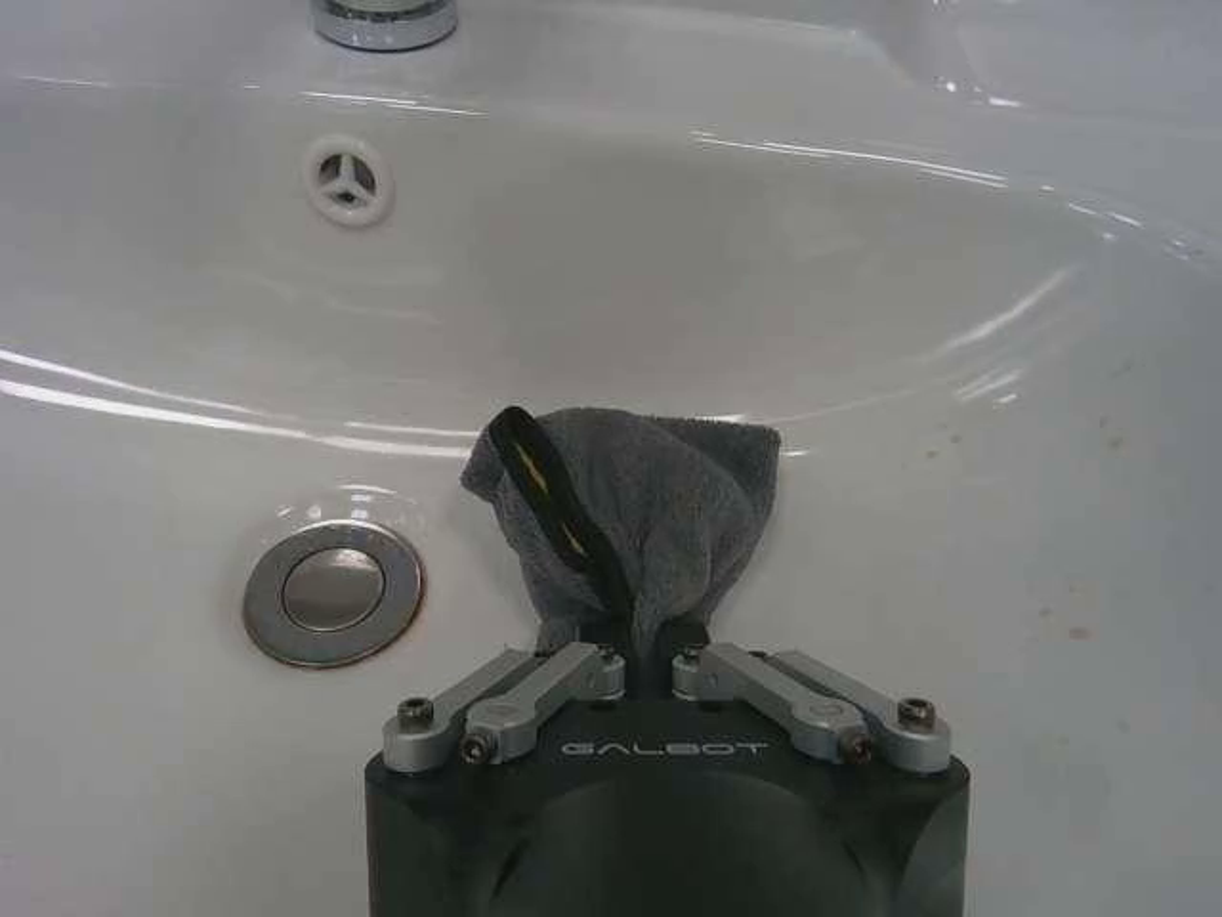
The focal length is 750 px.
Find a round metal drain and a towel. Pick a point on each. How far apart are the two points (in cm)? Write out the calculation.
Round metal drain: pixel (331, 593), depth ≈ 25.7 cm
Towel: pixel (640, 509), depth ≈ 19.6 cm
Difference across the image ≈ 10.9 cm
Depth difference = 25.7 − 19.6 = 6.1 cm
Total distance = √(difference across the image² + depth difference²) = √(10.9² + 6.1²) = 12.5 cm
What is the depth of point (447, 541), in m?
0.27
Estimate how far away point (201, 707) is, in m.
0.23
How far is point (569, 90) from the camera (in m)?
0.24
